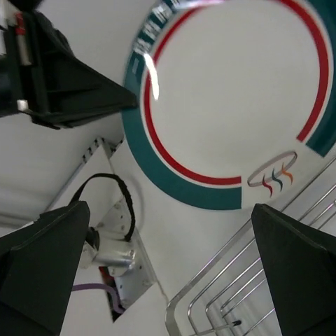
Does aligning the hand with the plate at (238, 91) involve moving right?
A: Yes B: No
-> A
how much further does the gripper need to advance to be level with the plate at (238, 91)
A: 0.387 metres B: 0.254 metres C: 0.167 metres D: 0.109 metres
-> D
